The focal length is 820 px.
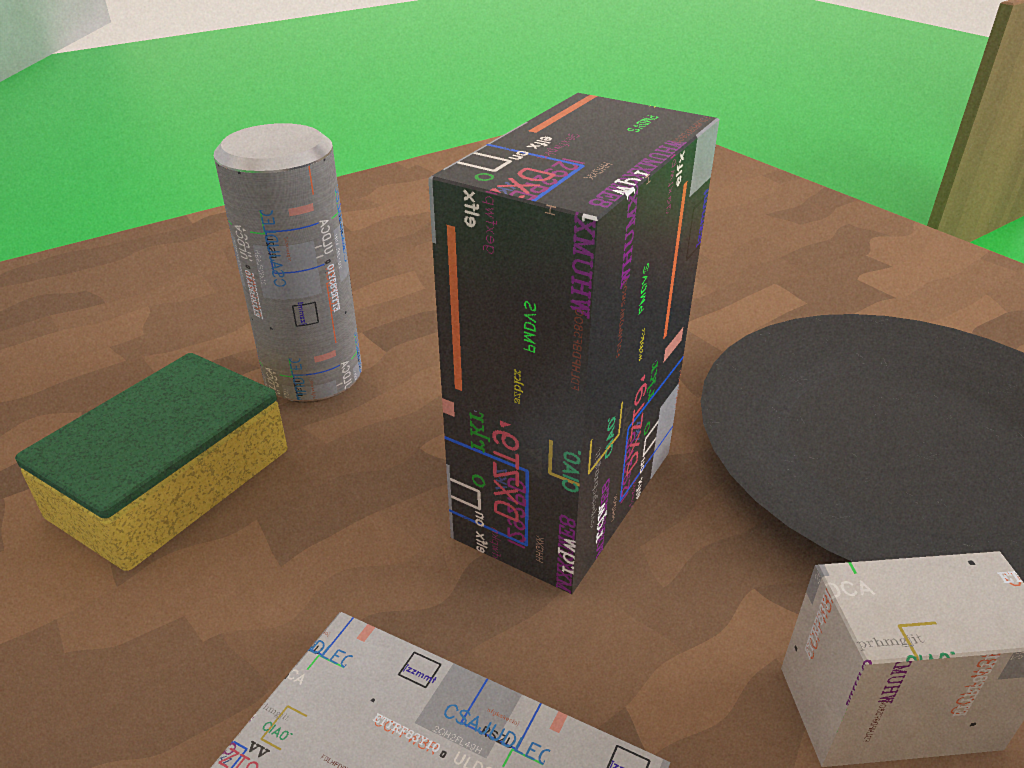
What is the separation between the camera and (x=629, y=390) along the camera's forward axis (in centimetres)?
31.2

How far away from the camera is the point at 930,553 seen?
13.23 inches

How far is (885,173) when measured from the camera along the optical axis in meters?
2.713

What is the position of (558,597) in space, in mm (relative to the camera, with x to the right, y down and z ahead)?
(19, 86, 331)

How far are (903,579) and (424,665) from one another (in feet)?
0.538

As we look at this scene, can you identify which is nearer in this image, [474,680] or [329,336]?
[474,680]

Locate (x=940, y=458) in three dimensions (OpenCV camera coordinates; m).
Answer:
(0.206, 0.036, 0.394)

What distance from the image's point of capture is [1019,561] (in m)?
0.332

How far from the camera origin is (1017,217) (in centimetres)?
241.9

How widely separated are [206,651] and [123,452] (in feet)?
0.308

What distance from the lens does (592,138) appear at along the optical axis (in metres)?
0.286

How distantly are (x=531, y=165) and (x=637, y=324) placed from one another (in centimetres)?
7.0

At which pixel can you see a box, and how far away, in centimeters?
[909, 658], 24.1 centimeters

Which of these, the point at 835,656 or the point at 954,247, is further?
the point at 954,247

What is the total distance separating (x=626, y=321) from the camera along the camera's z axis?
0.931 feet

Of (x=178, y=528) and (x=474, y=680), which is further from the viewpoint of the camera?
(x=178, y=528)

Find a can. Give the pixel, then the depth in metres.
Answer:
[291, 257], 0.380 metres

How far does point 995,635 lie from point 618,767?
122 mm

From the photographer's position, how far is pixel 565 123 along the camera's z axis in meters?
0.298
